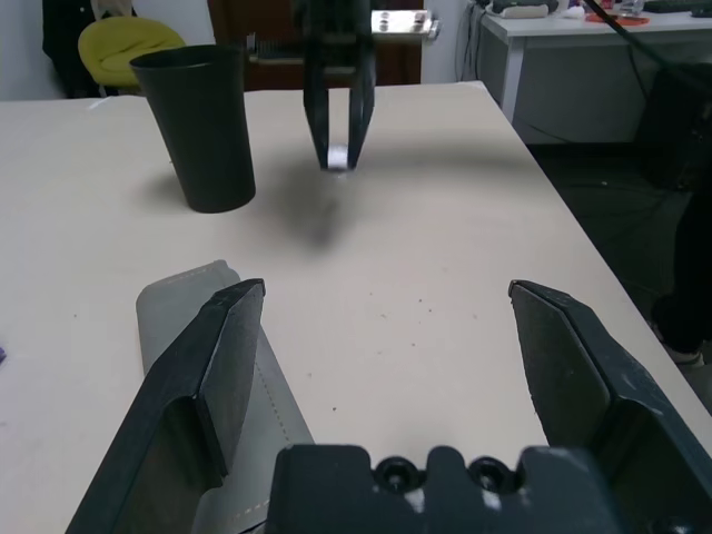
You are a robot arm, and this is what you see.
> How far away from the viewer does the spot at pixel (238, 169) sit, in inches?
about 14.5 in
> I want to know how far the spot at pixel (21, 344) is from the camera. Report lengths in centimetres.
about 25.1 cm
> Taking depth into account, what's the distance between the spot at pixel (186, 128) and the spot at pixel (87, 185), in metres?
about 0.155 m
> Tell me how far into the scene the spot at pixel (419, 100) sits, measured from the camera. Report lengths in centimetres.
about 60.5 cm
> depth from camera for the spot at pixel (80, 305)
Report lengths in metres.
about 0.278 m
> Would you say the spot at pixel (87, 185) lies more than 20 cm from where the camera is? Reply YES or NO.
YES
